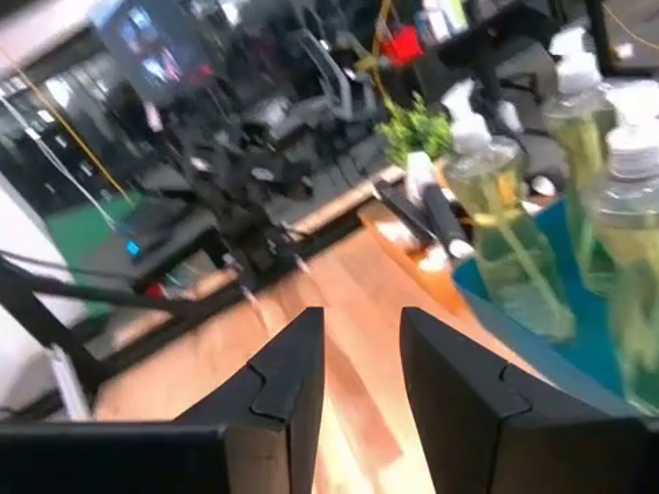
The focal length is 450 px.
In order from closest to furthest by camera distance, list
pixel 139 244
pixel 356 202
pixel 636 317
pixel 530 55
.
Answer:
pixel 636 317
pixel 356 202
pixel 139 244
pixel 530 55

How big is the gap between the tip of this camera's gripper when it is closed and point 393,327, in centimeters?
44.9

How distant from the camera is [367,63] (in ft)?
9.463

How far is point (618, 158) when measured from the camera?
225 mm

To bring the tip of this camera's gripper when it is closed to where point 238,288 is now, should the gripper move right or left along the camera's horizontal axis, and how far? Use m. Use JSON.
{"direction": "left", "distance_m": 0.174}

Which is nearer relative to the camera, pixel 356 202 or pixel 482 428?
pixel 482 428

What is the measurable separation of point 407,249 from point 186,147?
335mm

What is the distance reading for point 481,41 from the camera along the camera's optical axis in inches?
106.70

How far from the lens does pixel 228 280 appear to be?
33.65 inches

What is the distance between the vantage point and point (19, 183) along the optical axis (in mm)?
3435

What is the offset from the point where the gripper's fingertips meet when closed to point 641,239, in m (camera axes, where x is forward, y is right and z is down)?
(0.120, 0.152, -0.022)

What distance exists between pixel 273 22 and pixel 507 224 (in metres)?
3.611

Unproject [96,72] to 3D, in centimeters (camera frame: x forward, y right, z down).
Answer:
(333.7, -177.0, -133.0)

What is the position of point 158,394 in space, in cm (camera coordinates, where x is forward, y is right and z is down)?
(66.3, -25.7, 22.2)

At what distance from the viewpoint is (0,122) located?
3268 mm

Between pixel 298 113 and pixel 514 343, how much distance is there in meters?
1.018

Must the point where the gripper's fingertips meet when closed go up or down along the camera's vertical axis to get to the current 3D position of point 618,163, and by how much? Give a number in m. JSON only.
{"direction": "up", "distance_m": 0.061}

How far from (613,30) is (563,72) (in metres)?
3.896

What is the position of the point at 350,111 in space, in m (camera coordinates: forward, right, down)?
(3.360, 0.159, -1.022)

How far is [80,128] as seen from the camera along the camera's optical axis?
3.433 meters

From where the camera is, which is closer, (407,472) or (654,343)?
(654,343)

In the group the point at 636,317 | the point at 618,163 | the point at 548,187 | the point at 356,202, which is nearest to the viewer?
the point at 618,163

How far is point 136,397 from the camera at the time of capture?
685 mm

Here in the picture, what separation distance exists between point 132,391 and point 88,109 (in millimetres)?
3371

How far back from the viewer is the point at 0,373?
125.30 inches

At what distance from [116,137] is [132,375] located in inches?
129.42

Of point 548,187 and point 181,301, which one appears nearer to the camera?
point 548,187
